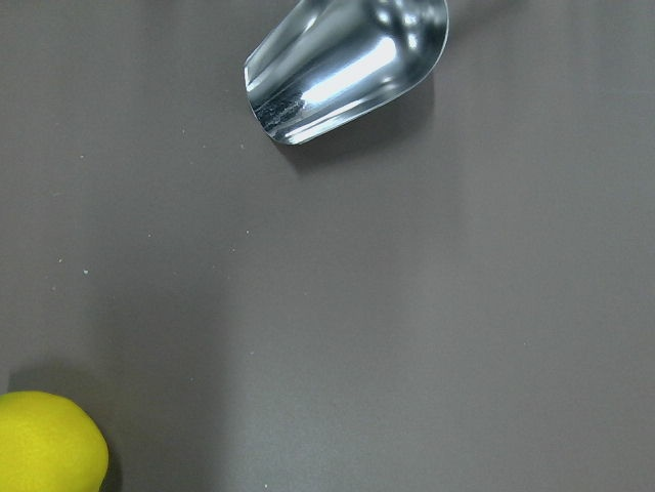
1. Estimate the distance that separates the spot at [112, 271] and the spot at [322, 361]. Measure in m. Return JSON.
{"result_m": 0.165}
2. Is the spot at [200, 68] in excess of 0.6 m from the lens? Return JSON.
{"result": false}
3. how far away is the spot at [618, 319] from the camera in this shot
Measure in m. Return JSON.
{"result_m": 0.352}
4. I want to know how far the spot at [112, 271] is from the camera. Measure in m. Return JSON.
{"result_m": 0.341}
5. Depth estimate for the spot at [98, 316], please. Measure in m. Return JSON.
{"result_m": 0.339}
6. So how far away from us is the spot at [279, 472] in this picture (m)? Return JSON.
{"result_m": 0.338}
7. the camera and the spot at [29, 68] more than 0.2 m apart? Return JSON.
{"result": true}
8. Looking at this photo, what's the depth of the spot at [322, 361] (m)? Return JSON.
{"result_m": 0.343}
